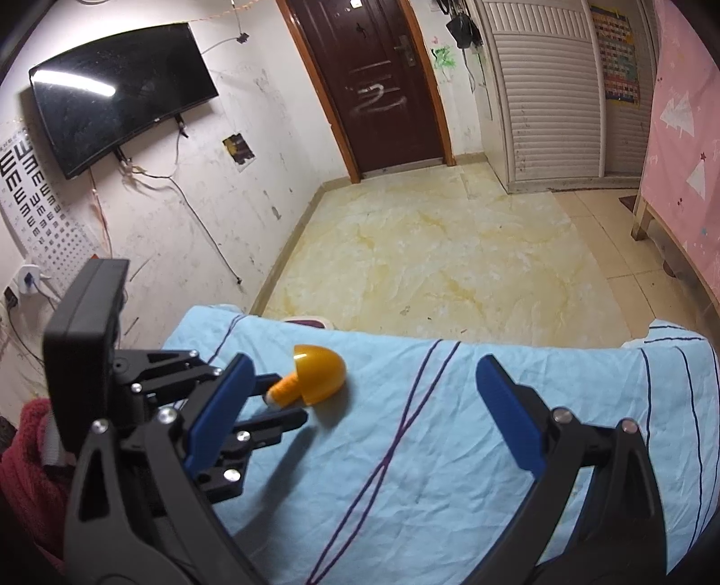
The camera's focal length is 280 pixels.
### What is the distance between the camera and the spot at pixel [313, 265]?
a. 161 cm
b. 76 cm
a.

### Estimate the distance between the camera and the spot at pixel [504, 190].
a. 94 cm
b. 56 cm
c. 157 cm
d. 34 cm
c.

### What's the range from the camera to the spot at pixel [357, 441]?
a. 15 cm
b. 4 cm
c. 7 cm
a.

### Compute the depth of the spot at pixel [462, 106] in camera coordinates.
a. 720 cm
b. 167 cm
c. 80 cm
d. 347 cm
b.

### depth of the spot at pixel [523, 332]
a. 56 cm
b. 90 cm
b.

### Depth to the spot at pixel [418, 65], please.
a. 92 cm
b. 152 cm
b.

